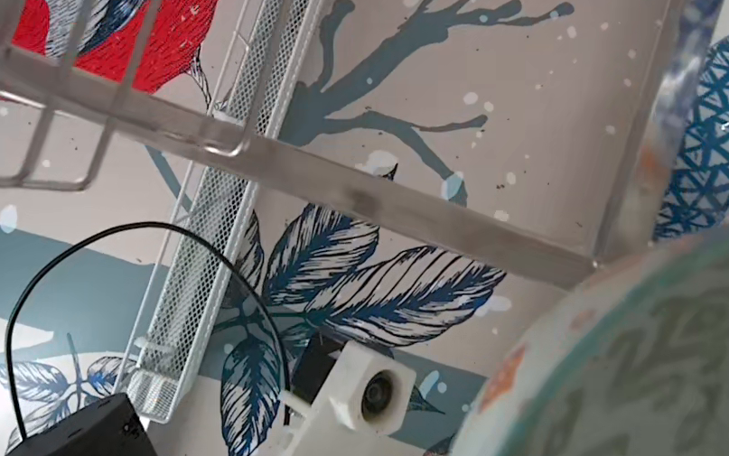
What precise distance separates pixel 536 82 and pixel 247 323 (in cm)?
37.8

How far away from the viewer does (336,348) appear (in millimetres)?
284

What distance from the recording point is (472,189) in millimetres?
627

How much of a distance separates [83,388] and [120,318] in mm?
74

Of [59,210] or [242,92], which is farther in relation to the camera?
[59,210]

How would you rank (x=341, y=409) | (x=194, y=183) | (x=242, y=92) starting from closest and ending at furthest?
(x=341, y=409), (x=242, y=92), (x=194, y=183)

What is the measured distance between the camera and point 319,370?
28.3 cm

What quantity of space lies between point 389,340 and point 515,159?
0.723 feet

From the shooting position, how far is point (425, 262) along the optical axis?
2.083 feet

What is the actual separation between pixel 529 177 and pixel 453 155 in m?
0.08

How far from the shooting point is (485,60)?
61.4 cm

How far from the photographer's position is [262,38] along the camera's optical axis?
575 millimetres

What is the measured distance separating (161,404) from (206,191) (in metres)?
0.19

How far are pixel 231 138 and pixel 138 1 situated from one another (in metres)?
0.52

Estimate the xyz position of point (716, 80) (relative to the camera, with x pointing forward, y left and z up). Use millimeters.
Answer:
(319, -200, 78)

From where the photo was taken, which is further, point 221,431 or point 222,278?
point 221,431

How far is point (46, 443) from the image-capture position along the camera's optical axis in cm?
28.6

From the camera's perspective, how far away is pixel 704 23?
6.45 inches

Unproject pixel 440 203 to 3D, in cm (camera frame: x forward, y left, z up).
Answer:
(17.1, -2.2, 0.7)

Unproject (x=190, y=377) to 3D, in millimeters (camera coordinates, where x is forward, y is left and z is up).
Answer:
(603, 157, -128)

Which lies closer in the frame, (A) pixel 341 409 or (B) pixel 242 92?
(A) pixel 341 409

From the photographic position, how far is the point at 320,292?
641 millimetres

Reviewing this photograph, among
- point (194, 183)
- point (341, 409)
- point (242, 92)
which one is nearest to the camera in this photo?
point (341, 409)
